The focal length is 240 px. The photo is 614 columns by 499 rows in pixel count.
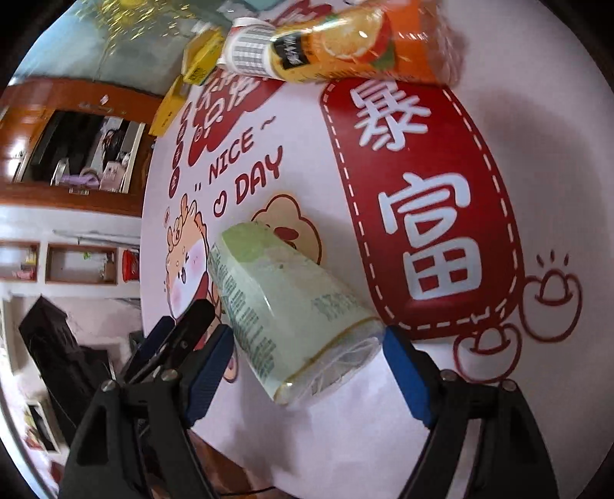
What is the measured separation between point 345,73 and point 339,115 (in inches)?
1.44

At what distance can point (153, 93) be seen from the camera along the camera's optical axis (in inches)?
18.92

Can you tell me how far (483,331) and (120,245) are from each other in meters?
1.890

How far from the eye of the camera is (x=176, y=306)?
0.328 m

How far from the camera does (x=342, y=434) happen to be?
139 millimetres

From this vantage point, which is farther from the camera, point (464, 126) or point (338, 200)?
point (338, 200)

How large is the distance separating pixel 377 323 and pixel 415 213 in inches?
2.56

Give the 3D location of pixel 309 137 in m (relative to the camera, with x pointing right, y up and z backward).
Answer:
(0.001, 0.103, -0.171)

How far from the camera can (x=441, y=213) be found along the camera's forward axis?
0.362 feet

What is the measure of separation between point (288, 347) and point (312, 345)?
0.035 ft

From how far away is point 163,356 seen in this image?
113 millimetres

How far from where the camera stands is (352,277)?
144 millimetres

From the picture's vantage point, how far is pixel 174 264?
339 mm

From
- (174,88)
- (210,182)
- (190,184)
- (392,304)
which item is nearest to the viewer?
(392,304)

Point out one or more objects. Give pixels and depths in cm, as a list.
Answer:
- green cup (291,315): 9.9 cm

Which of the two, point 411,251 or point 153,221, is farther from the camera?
point 153,221

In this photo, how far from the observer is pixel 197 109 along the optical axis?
36.2cm

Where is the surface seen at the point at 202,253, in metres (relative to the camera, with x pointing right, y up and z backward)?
(-0.131, 0.013, -0.270)
